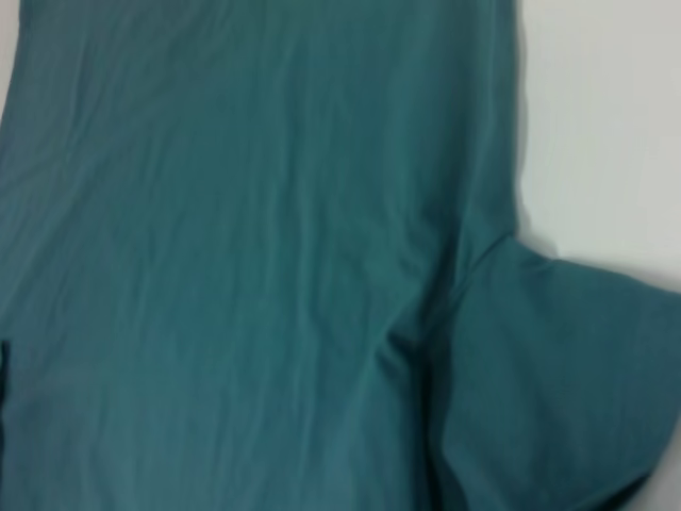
> distance from camera to the point at (309,108)? No need to be exact.
About 35 cm.
> which is nearer, the point at (190,290) or the point at (55,174)
The point at (190,290), I think.
> Estimate the real-world distance between the point at (20,172) and the point at (55,174). No need to be exact.
Best guess: 7 cm.
